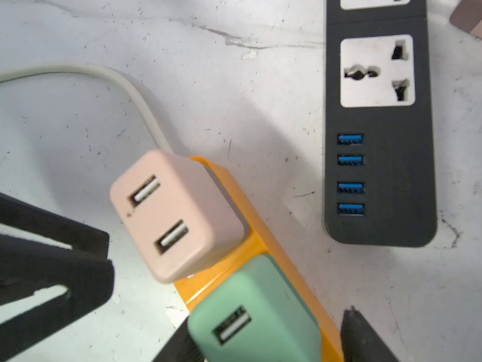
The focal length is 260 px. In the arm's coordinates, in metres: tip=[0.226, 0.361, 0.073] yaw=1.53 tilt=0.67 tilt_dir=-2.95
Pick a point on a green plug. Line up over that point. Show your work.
Green plug: pixel (253, 326)
Where the gripper would land: (267, 324)
Offset right in the picture ≈ 0.000 m
Offset up in the picture ≈ 0.006 m
Picture right, in the arm's axes = (cos(yaw), sin(yaw)) = (cos(1.53), sin(1.53)) = (0.041, 0.999)
Picture up, in the arm's axes = (-sin(yaw), cos(yaw)) = (-0.999, 0.041)
Move = offset right * picture right + offset up * picture up = 0.000 * (0.041, 0.999) + 0.006 * (-0.999, 0.041) = (-0.006, 0.000) m
Goal = tip + move = (0.226, 0.361) + (-0.006, 0.000) = (0.220, 0.361) m
Distance to move = sqrt((-0.006)^2 + 0.000^2) = 0.006 m
Lined up already (within 0.02 m)? 0.006 < 0.02, so yes
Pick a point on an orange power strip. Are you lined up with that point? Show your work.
Orange power strip: pixel (194, 287)
Where the gripper would land: (267, 324)
Offset right in the picture ≈ -0.040 m
Offset up in the picture ≈ 0.005 m
Picture right, in the arm's axes = (cos(yaw), sin(yaw)) = (cos(1.53), sin(1.53)) = (0.041, 0.999)
Picture up, in the arm's axes = (-sin(yaw), cos(yaw)) = (-0.999, 0.041)
Move = offset right * picture right + offset up * picture up = -0.040 * (0.041, 0.999) + 0.005 * (-0.999, 0.041) = (-0.007, -0.040) m
Goal = tip + move = (0.226, 0.361) + (-0.007, -0.040) = (0.219, 0.321) m
Distance to move = sqrt((-0.007)^2 + (-0.040)^2) = 0.041 m
Lined up (within 0.02 m)? 0.041 >= 0.02, so no
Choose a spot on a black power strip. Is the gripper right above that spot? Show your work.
Black power strip: pixel (380, 174)
Where the gripper would land: (267, 324)
Offset right in the picture ≈ 0.049 m
Offset up in the picture ≈ 0.054 m
Picture right, in the arm's axes = (cos(yaw), sin(yaw)) = (cos(1.53), sin(1.53)) = (0.041, 0.999)
Picture up, in the arm's axes = (-sin(yaw), cos(yaw)) = (-0.999, 0.041)
Move = offset right * picture right + offset up * picture up = 0.049 * (0.041, 0.999) + 0.054 * (-0.999, 0.041) = (-0.052, 0.051) m
Goal = tip + move = (0.226, 0.361) + (-0.052, 0.051) = (0.174, 0.412) m
Distance to move = sqrt((-0.052)^2 + 0.051^2) = 0.073 m
Lined up (within 0.02 m)? 0.073 >= 0.02, so no
